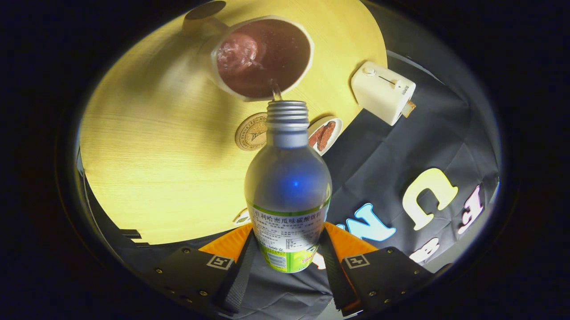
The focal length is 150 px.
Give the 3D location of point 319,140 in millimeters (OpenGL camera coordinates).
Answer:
(101, 95, -464)

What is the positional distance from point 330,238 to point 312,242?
15 millimetres

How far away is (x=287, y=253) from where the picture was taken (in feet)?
0.328

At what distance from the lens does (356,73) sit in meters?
0.292

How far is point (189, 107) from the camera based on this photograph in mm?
147

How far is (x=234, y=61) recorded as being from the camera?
4.72 inches

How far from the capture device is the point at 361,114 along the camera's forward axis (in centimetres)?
60.7

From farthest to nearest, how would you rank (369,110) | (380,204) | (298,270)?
(380,204) → (369,110) → (298,270)

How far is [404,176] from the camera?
518 mm

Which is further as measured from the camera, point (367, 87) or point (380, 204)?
point (380, 204)

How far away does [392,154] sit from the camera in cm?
54.7

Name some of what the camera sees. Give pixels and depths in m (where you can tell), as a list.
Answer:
- wooden table (155, 155)
- round tan coaster (250, 132): 0.252 m
- silver bottle (288, 177): 0.078 m
- white toaster-like box (383, 92): 0.272 m
- white cup (262, 58): 0.122 m

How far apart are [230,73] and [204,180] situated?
0.762ft

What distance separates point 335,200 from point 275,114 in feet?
2.238

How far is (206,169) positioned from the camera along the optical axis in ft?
0.808

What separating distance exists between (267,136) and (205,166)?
0.208 metres

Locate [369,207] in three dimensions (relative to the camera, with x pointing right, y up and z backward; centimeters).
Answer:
(38.6, -23.0, -59.3)
